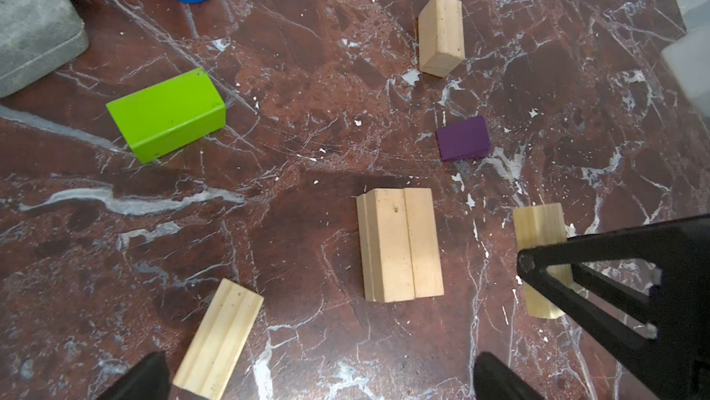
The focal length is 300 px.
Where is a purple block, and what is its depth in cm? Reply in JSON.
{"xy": [464, 138], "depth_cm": 27.5}
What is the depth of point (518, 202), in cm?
30.4
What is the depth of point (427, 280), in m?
0.219
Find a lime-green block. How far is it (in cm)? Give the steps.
Pixel: (165, 116)
Edges: (123, 134), (217, 92)
Size in pixels = √((217 − 123)² + (134 − 92)²) = 103 px
Real size ≈ 6.0 cm
Distance from the camera = focal length × real size / size in pixels = 300 × 6.0 / 103 = 17.5 cm
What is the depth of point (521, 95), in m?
0.336
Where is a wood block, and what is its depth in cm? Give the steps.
Pixel: (204, 372)
Edges: (197, 330), (241, 351)
Size in pixels = √((241 − 197)² + (351 − 330)²) = 49 px
Real size ≈ 2.9 cm
Distance from the camera = focal length × real size / size in pixels = 300 × 2.9 / 49 = 17.8 cm
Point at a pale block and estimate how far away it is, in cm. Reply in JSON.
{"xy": [419, 196], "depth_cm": 23.2}
